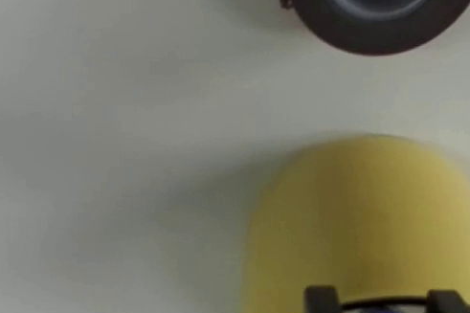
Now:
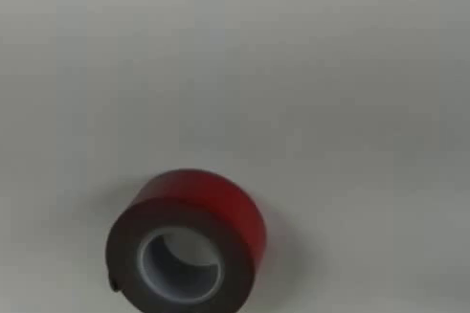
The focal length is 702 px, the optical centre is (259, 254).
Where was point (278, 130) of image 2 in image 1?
out of view
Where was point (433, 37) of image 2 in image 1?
out of view
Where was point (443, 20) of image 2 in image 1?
out of view
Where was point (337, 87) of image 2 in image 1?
out of view
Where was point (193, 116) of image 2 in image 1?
out of view
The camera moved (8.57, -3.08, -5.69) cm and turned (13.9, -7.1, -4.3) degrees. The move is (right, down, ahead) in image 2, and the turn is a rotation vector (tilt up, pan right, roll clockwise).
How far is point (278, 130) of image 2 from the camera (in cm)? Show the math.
In image 1: out of view, so can't triangulate
Estimated depth ≈ 23.7 cm
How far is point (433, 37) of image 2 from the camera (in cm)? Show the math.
In image 1: out of view, so can't triangulate
Estimated depth ≈ 21.3 cm
